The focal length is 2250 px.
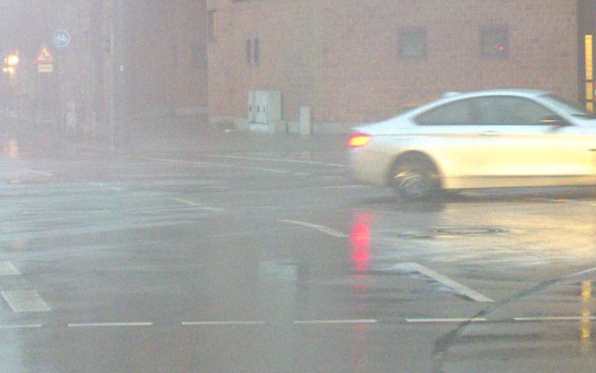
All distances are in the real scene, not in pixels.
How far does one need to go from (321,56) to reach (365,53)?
7.09 feet

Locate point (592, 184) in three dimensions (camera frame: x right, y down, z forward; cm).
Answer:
(364, -2, 2781)

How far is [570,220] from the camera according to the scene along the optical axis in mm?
27831

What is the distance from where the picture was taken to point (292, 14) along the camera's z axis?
72448 mm

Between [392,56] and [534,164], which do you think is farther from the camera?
[392,56]

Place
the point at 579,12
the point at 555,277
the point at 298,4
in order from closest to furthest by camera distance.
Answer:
the point at 555,277 < the point at 579,12 < the point at 298,4

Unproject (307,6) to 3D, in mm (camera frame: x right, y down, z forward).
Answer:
(309, -5564, 70222)

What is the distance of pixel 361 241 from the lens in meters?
28.9

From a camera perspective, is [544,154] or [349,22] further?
[349,22]

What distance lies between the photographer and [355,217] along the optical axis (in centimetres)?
2874

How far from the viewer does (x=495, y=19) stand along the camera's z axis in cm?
6629

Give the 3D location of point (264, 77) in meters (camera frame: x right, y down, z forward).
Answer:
(-1.15, -3.65, 76.58)

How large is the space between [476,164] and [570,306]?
212cm

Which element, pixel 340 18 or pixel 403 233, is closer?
pixel 403 233

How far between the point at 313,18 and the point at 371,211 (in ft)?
135

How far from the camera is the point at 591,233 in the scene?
91.1 feet

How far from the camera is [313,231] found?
94.4 feet

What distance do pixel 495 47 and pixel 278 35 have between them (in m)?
10.4

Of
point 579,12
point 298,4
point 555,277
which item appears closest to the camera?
point 555,277

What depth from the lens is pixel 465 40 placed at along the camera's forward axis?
66.4 metres

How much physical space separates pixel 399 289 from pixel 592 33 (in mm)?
38798

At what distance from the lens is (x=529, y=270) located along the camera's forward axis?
2803 centimetres

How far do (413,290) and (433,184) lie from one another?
135 cm
